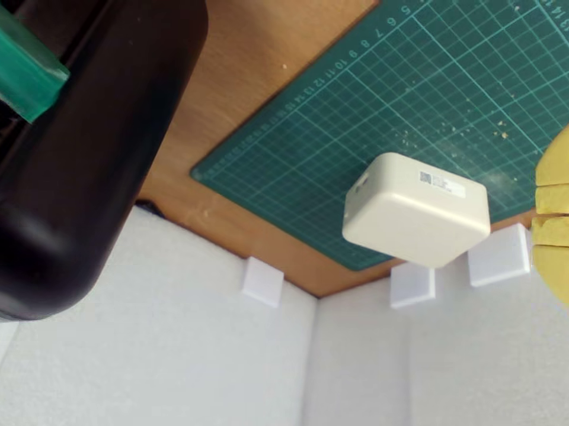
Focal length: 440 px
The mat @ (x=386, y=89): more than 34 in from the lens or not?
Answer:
Nope
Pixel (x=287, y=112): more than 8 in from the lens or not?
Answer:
Yep
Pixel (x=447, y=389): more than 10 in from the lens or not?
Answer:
Yep
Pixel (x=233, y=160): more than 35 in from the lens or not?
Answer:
Nope
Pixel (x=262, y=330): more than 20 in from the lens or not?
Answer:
Yep
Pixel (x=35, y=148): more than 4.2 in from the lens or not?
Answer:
Yep
